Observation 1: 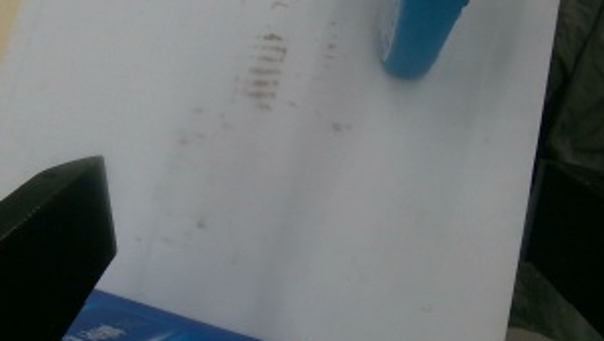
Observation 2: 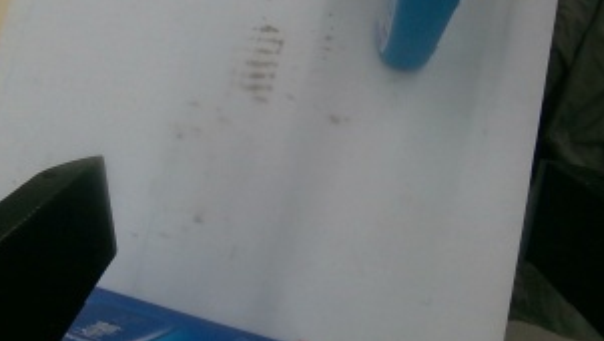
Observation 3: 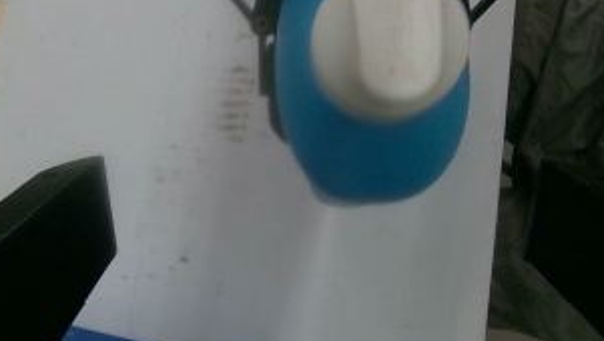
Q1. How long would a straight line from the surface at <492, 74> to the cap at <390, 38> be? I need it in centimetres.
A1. 34.6 centimeters

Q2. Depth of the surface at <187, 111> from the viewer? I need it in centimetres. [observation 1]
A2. 39.2 centimeters

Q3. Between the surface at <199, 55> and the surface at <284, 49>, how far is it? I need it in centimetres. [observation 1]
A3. 7.9 centimeters

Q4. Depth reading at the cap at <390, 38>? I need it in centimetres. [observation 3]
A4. 8.4 centimeters

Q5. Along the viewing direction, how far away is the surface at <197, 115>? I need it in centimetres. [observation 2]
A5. 38.4 centimeters

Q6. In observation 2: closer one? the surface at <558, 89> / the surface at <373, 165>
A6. the surface at <373, 165>

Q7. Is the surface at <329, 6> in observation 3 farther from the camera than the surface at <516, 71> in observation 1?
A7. no

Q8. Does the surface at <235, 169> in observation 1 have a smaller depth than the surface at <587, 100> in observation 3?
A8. yes

